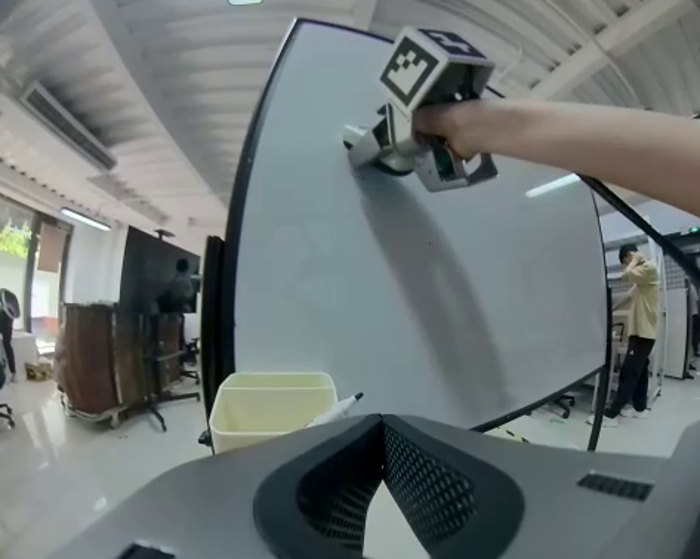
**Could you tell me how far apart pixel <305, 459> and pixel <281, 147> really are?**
approx 363 millimetres

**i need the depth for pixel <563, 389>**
Estimated at 405 millimetres.

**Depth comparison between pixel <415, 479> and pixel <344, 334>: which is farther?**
I'd go with pixel <344, 334>.

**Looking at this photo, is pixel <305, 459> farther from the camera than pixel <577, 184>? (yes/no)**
no

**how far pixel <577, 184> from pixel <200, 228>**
About 3546 millimetres.

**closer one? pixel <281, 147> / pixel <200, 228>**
Pixel <281, 147> is closest.

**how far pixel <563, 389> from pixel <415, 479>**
approx 699 millimetres

